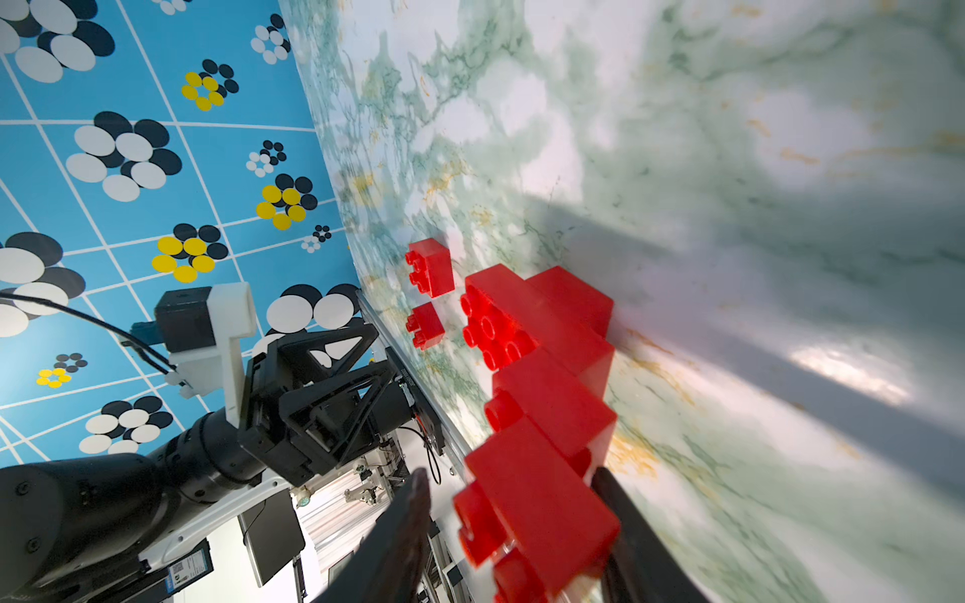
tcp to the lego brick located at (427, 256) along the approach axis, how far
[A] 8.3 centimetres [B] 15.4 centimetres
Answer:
B
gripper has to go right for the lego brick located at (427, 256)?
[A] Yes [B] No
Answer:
B
